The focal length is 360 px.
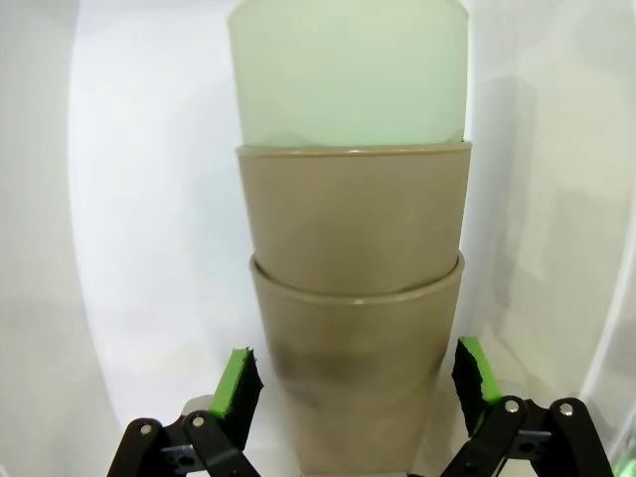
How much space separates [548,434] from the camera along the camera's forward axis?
0.076 meters

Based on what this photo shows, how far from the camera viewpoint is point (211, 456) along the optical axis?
0.253 ft

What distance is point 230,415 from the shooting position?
96 millimetres

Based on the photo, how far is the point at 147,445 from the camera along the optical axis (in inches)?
3.00

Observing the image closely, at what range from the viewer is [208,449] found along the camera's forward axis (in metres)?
0.079
